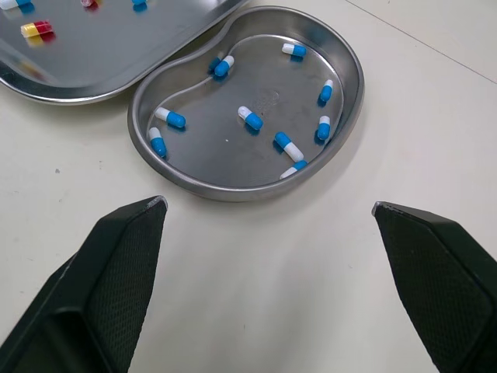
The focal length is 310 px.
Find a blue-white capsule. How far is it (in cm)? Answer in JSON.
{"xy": [282, 139], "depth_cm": 20.0}
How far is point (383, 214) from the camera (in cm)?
9.7
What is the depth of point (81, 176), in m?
0.17
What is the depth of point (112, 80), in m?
0.18
